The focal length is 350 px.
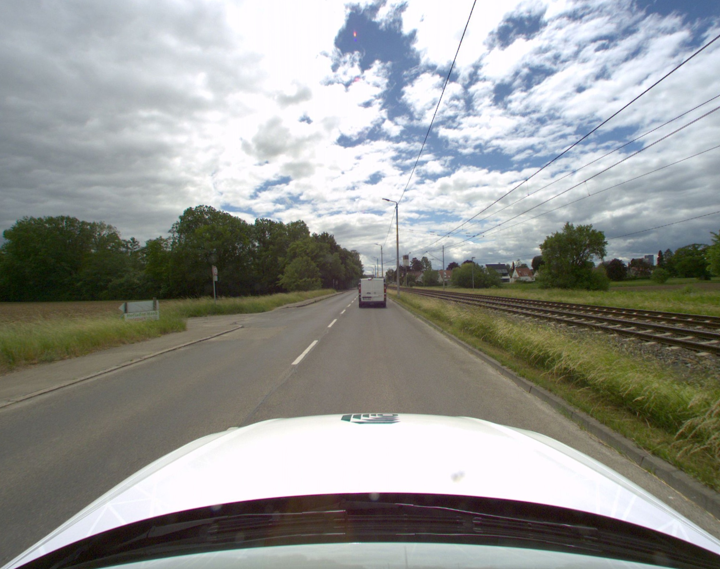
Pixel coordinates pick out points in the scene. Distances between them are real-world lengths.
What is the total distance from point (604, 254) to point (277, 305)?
3976 cm

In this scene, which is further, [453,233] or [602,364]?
[453,233]

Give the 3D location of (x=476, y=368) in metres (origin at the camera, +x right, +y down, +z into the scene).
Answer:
(2.11, 1.50, 6.28)

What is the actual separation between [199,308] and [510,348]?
18311mm

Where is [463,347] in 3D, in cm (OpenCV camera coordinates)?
(251, 150, 838)

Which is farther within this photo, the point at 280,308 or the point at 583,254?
the point at 583,254

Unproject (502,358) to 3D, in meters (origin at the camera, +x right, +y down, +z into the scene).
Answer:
(2.63, 1.35, 6.40)

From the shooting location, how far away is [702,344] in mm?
8351

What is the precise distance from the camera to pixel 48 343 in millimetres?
8181

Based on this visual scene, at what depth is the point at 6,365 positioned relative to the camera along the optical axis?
7.01 metres

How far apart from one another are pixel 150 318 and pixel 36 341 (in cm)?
472

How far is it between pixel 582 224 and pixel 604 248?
3.90 meters

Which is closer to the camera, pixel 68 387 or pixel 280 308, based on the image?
pixel 68 387

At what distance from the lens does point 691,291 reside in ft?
86.3

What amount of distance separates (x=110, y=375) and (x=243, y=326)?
326 inches

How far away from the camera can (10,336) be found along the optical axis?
7.77m

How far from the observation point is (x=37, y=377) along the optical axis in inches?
256

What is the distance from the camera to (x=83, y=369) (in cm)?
710

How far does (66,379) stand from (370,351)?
5704 mm

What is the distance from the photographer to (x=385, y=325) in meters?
12.9

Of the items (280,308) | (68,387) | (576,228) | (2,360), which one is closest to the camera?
(68,387)

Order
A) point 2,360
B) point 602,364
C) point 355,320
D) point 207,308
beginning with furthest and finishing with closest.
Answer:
point 207,308 → point 355,320 → point 2,360 → point 602,364

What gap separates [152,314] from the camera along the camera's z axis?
12.9 m
